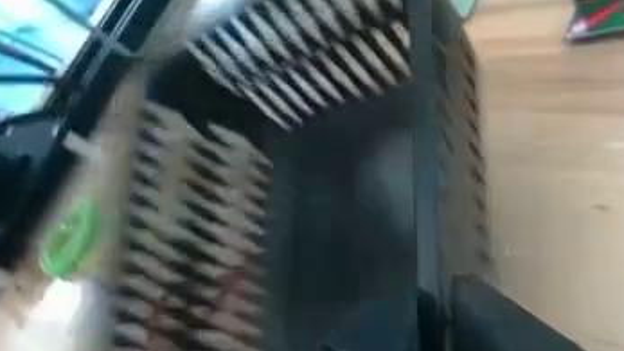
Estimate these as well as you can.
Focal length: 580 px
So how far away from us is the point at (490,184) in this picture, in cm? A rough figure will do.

Depth: 19 centimeters.

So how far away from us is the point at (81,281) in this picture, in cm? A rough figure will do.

Depth: 36 centimeters.

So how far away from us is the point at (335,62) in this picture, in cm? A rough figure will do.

Depth: 21 centimeters.

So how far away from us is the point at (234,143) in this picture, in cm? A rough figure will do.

Depth: 24 centimeters.

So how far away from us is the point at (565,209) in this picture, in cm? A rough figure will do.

Depth: 17 centimeters.

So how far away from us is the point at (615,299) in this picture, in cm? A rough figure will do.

Depth: 15 centimeters.

